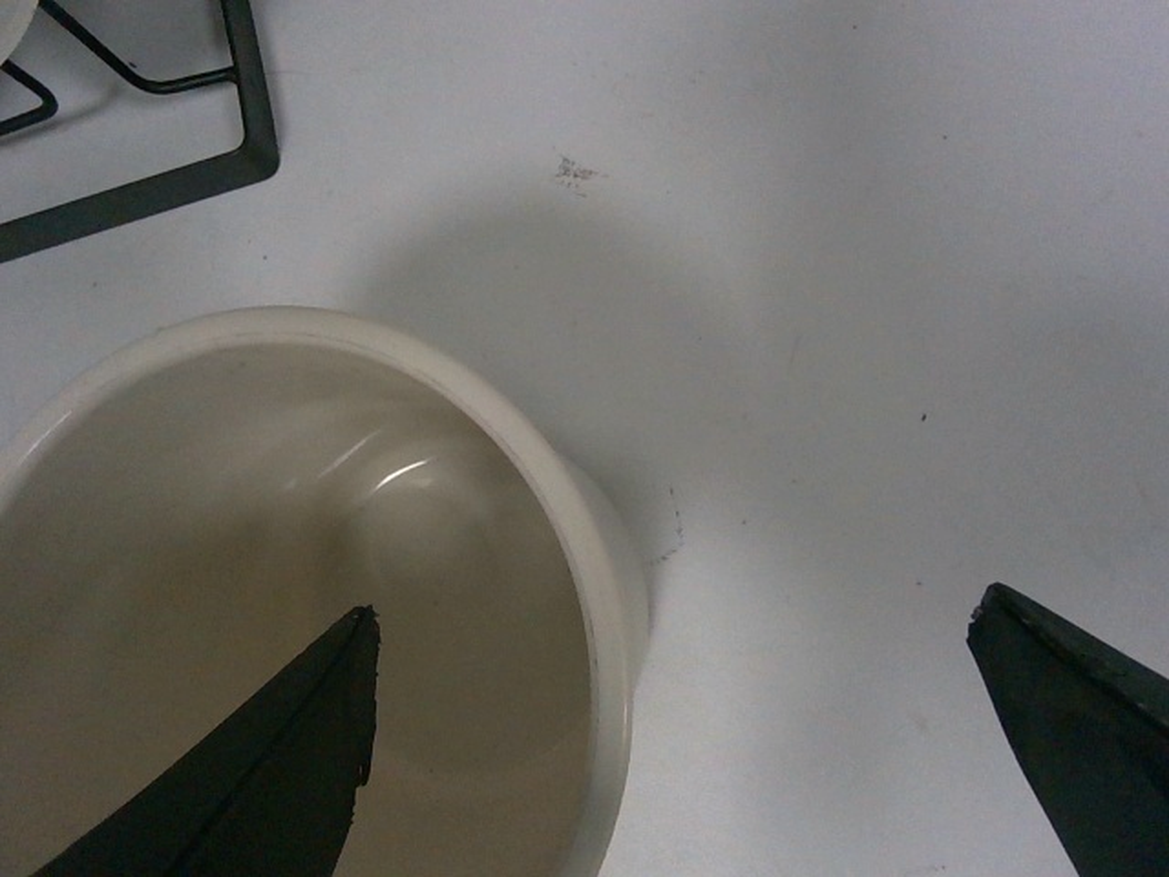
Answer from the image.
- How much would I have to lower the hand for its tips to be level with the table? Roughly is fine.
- 7 centimeters.
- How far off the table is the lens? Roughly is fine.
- 17 centimeters.
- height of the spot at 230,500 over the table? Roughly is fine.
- 4 centimeters.
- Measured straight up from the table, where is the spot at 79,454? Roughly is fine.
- 8 centimeters.
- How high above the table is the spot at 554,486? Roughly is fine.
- 8 centimeters.
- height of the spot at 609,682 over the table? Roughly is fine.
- 8 centimeters.
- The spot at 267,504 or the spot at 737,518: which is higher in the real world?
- The spot at 267,504.
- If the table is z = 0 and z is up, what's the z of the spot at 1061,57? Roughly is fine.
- 0 centimeters.
